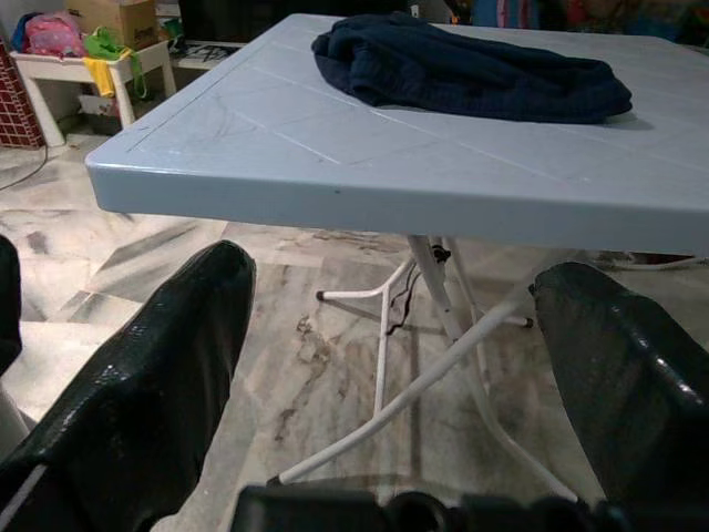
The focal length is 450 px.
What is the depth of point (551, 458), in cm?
93.8
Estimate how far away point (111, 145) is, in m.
0.381
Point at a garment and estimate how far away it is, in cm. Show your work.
Location: (388, 60)
Endpoints: (315, 52), (621, 83)
Span in pixels = sqrt((621 - 315)^2 + (83 - 52)^2) = 308 px
Physical span: about 34.3 cm
Depth = focal length * physical span / span in pixels = 450 * 34.3 / 308 = 50.1 cm
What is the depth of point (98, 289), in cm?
129.3
